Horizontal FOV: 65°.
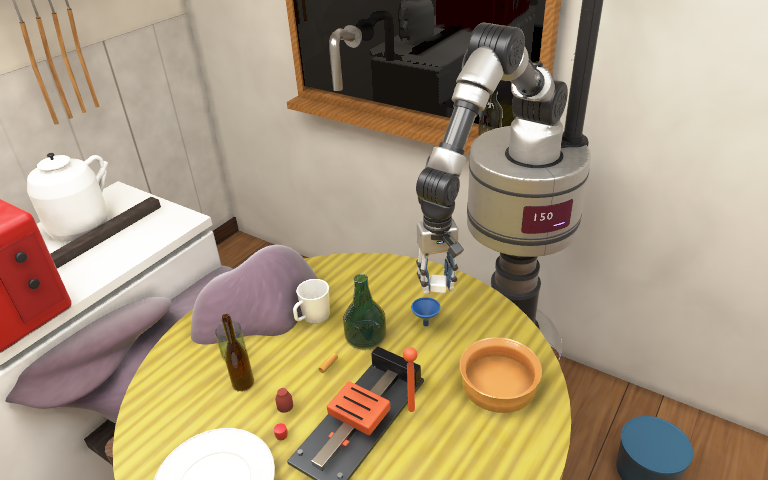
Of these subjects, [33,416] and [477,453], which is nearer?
[477,453]

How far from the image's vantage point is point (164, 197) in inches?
116.37

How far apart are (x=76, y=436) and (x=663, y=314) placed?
1967 mm

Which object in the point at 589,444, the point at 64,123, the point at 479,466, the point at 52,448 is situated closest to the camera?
the point at 479,466

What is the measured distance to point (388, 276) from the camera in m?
1.860

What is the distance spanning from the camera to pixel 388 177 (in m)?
2.595

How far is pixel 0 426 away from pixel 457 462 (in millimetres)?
1150

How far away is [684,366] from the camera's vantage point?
2251 millimetres

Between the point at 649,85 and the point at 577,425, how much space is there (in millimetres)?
1251

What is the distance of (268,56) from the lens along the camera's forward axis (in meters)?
2.624

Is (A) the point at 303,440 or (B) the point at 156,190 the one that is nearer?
(A) the point at 303,440

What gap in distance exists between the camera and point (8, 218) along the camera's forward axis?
1413mm

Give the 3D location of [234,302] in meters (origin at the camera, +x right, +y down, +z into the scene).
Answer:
(-0.407, 0.170, 1.653)

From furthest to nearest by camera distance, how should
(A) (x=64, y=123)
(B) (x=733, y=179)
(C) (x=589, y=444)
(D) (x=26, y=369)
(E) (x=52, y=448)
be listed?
(A) (x=64, y=123) > (C) (x=589, y=444) > (B) (x=733, y=179) > (E) (x=52, y=448) > (D) (x=26, y=369)

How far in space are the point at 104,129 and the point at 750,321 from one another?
2.582 m

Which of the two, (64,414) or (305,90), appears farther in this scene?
(305,90)

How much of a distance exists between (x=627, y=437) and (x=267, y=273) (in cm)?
133.6

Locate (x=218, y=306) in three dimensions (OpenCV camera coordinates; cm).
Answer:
(-44.9, 18.1, 164.7)

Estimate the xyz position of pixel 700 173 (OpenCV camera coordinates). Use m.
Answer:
(0.971, -0.204, 1.861)

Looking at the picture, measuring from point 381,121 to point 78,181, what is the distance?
107.5 cm

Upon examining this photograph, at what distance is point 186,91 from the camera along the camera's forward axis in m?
2.882

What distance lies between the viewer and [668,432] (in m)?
2.057

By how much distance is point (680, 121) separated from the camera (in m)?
1.815
